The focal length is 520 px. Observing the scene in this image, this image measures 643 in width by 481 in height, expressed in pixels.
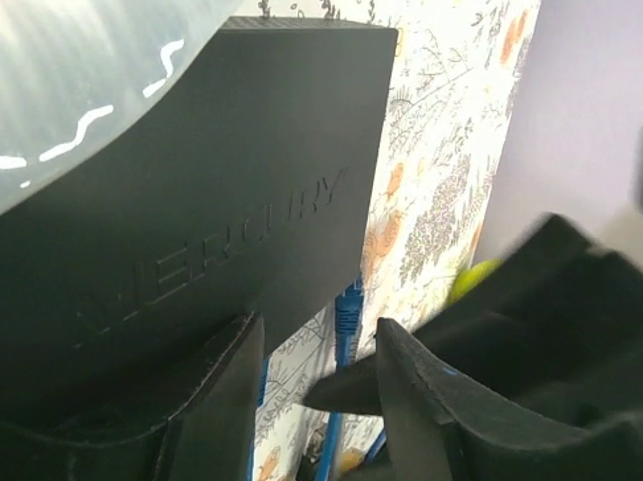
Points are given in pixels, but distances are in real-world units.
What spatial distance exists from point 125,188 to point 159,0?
38 mm

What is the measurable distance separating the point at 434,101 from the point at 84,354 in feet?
0.893

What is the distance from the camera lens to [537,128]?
60.8 centimetres

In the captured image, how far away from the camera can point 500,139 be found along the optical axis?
561 mm

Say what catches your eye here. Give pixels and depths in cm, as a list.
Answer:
- flat matte-black rectangular switch [238, 206]: 13.0 cm

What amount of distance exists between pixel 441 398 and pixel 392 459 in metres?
0.033

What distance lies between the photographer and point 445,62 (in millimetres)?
316

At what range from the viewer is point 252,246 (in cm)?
14.2

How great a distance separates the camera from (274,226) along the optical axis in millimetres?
149

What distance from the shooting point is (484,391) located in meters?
0.089

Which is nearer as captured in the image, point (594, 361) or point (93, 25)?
point (93, 25)

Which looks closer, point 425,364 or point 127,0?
point 127,0

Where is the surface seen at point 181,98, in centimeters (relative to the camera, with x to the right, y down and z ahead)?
(-2.7, -2.8, 10.2)

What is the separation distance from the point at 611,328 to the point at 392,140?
14.3 centimetres

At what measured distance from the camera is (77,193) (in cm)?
8.7

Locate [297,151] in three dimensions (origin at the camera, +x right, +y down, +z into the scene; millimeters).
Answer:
(-7, -25, 146)

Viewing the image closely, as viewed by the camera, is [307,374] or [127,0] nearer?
[127,0]

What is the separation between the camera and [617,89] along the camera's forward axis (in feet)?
1.827
